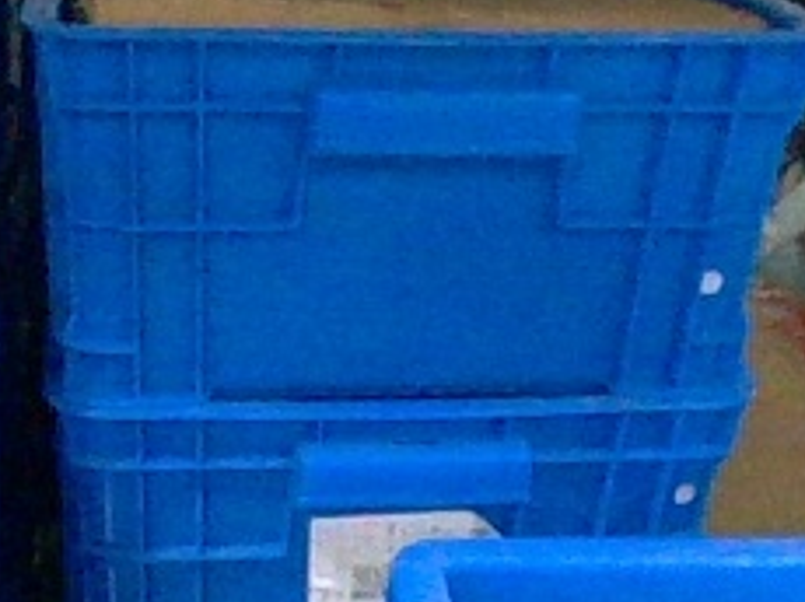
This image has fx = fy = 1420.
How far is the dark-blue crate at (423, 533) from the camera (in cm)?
66.1
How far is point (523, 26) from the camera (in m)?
0.557
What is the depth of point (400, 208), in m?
0.569
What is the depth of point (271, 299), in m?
0.585
